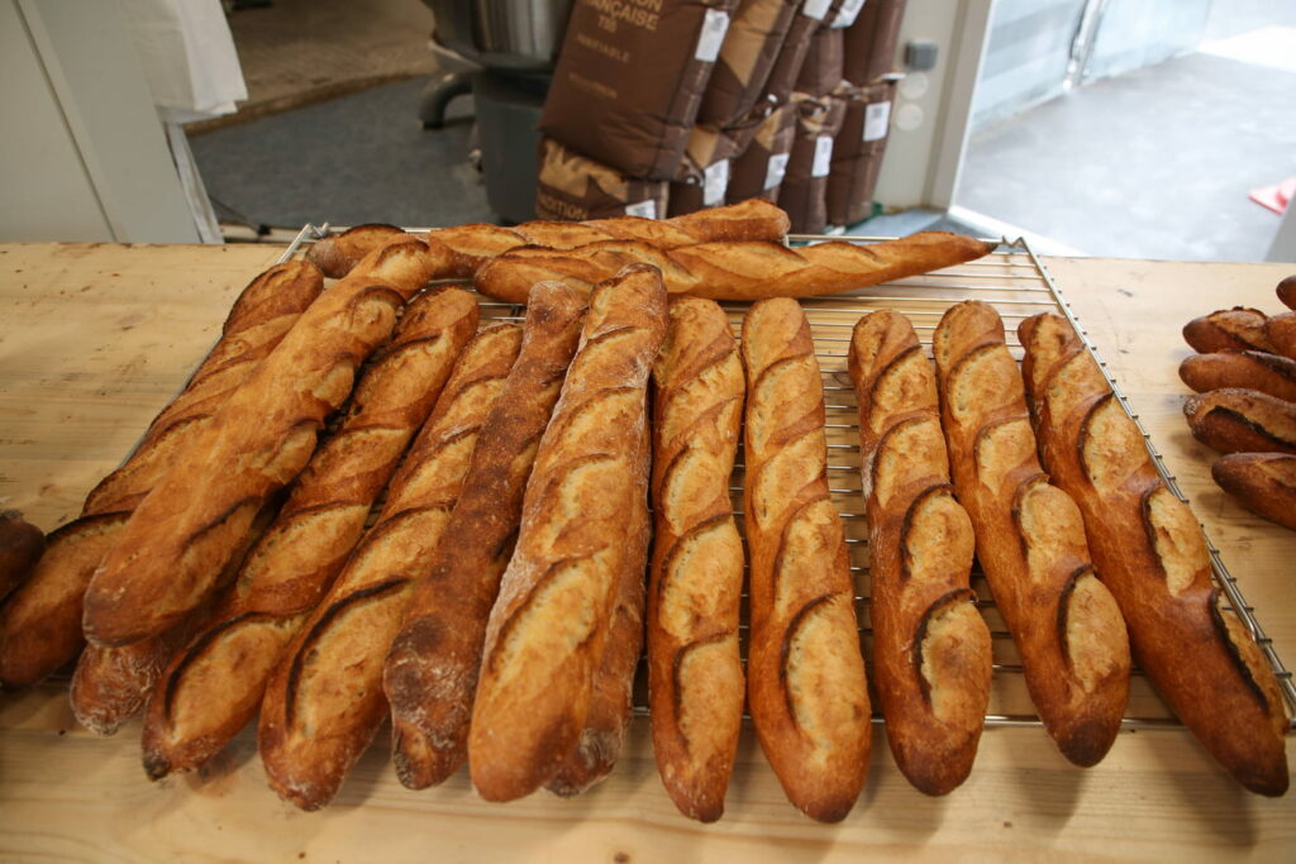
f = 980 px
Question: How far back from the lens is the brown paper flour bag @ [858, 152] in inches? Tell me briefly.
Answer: Roughly 84.0 inches.

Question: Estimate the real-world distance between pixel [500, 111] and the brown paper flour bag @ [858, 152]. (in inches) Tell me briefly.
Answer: Just about 30.6 inches.

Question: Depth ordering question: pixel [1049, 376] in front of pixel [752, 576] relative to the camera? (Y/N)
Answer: N.

